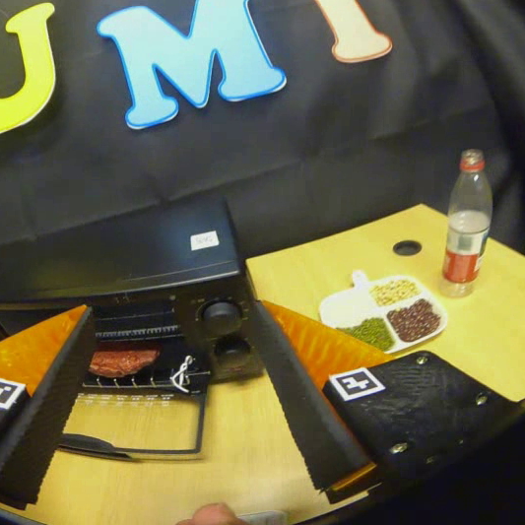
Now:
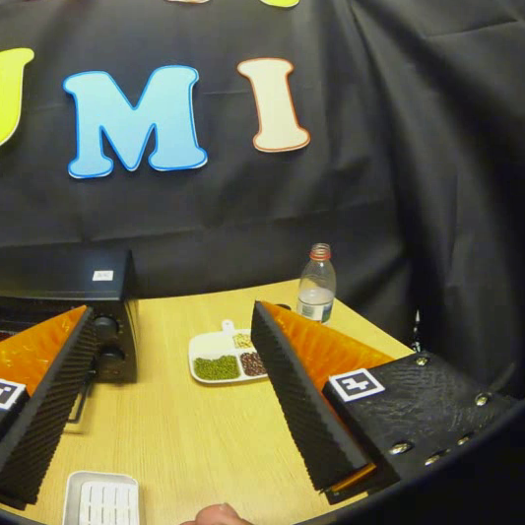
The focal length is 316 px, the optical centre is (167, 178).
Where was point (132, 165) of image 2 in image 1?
[201, 101]
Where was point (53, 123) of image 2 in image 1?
[96, 74]
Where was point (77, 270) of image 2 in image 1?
[167, 241]
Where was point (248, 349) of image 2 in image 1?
[390, 307]
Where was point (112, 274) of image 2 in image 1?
[216, 236]
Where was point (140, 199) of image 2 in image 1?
[218, 139]
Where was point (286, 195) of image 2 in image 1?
[382, 109]
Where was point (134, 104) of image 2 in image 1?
[186, 33]
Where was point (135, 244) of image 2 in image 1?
[227, 193]
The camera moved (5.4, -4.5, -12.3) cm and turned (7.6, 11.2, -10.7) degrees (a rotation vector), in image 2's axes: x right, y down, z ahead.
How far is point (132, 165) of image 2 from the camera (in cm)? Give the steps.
In image 1: (201, 101)
Lens distortion: too large to triangulate
Depth ~ 72.2 cm
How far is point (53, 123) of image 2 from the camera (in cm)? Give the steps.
In image 1: (96, 74)
Lens distortion: too large to triangulate
Depth ~ 71.7 cm
